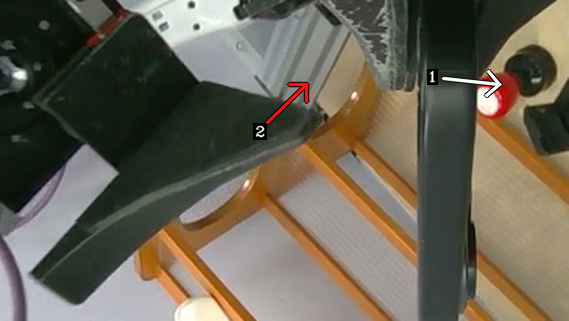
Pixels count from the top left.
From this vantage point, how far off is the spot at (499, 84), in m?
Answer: 0.517
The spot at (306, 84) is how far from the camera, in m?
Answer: 0.842
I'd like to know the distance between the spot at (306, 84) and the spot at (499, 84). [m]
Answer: 0.355
